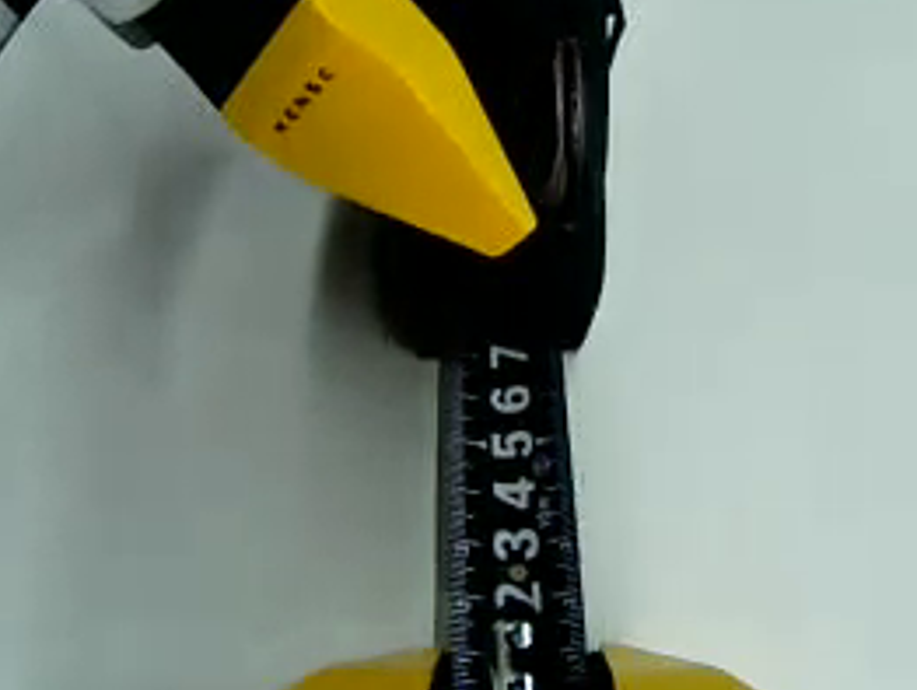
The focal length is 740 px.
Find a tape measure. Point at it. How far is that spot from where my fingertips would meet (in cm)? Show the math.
Where the fingertips would meet: pixel (524, 641), depth ≈ 12.5 cm
Tape measure: pixel (516, 632), depth ≈ 11.6 cm
Ahead = object depth − fingertip depth = 11.6 − 12.5 = -0.9 cm
Right of the fingertips ≈ -0.2 cm
Down from the fingertips ≈ -0.6 cm
Total distance = √(ahead² + right² + down²) = √((-0.9)² + (-0.2)² + (-0.6)²) = 1.1 cm
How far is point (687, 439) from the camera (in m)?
0.15
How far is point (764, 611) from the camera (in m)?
0.13
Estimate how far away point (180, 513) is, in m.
0.15
